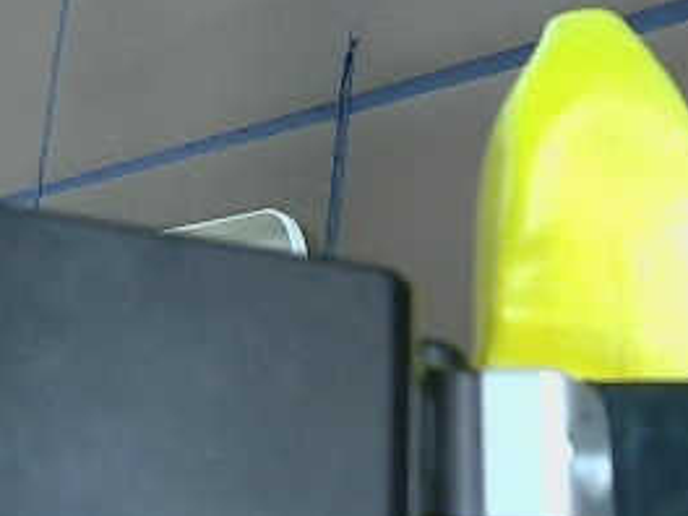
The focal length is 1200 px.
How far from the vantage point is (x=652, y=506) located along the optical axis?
0.12 meters

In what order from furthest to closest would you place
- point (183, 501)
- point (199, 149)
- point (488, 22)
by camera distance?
point (199, 149) → point (488, 22) → point (183, 501)

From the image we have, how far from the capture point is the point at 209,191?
2.439 ft

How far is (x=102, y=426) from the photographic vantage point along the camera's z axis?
0.10 metres

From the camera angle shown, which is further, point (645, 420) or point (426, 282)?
point (426, 282)

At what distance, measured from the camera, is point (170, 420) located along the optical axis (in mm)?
96

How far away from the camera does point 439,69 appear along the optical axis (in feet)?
1.90

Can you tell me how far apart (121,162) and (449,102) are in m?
0.35

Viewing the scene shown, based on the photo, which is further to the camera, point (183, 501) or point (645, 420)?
point (645, 420)

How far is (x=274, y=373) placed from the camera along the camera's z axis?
0.328 ft

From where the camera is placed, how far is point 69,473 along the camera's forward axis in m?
0.09

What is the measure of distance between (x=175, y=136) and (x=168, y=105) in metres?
0.03

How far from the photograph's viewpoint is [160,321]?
9.9 centimetres

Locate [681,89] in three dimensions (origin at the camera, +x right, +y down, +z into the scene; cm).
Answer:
(13.0, -6.5, 45.5)

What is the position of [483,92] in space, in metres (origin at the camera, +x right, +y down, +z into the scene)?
(0.064, -0.076, 0.549)

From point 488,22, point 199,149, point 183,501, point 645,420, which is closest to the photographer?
point 183,501

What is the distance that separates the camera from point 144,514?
9.3 centimetres

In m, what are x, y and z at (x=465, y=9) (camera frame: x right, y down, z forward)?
(0.058, -0.119, 0.573)

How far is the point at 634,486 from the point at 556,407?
0.041ft

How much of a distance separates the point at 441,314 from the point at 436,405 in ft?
1.42

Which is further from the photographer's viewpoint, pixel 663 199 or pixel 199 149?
pixel 199 149

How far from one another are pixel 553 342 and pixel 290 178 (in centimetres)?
54.6
